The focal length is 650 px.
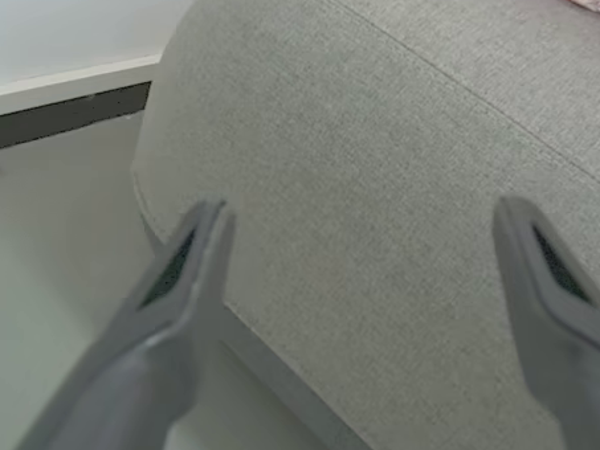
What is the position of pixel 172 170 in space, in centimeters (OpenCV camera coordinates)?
(-8.5, -3.8, 44.5)

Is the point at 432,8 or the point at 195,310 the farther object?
the point at 432,8

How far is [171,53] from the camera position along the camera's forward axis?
0.427 m

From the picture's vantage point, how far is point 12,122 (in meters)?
0.632

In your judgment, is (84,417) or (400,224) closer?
(84,417)

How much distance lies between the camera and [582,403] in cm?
7.2

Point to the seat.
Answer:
(558, 220)

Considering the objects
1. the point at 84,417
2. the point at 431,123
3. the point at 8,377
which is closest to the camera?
the point at 84,417

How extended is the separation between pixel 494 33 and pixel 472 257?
0.414 feet

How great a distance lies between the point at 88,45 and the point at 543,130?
48.5 cm

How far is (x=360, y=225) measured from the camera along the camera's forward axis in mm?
356

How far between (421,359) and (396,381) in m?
0.027

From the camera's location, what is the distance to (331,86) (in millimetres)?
351

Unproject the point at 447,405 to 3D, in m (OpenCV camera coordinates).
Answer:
(0.081, 0.098, 0.358)

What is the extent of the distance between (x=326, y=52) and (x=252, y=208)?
0.108 m

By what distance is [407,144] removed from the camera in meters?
0.333

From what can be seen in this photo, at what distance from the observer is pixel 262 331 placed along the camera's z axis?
43.9 centimetres

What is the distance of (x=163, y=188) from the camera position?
18.01 inches
